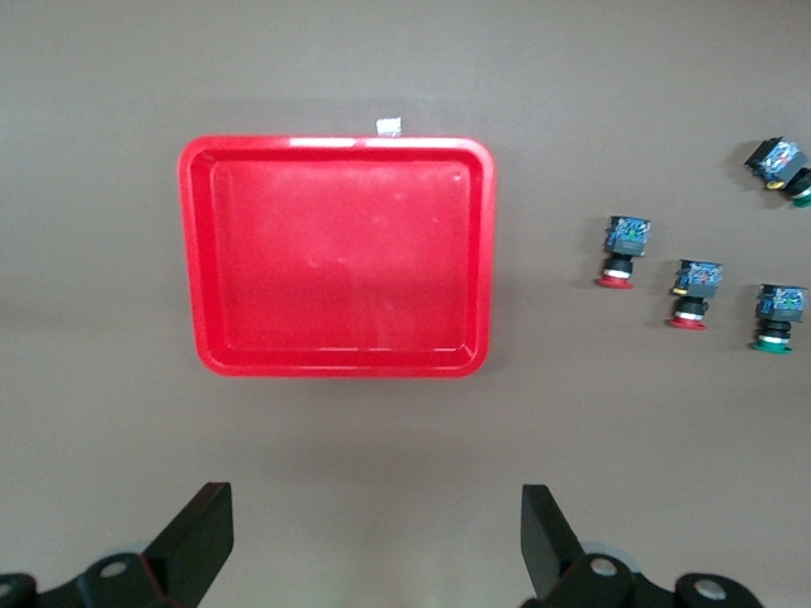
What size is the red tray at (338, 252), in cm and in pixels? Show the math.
True span ~ 32.8 cm
Opposite edges: (188, 255), (492, 255)
Span in pixels = 492 - 188 = 304 px
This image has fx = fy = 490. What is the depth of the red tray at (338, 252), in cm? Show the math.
Distance from the camera = focal length * true span / span in pixels = 490 * 32.8 / 304 = 52.9 cm
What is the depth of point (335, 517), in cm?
63.7
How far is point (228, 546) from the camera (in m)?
0.152
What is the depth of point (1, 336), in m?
0.575
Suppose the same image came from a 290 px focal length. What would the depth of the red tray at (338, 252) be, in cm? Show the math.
Distance from the camera = focal length * true span / span in pixels = 290 * 32.8 / 304 = 31.3 cm
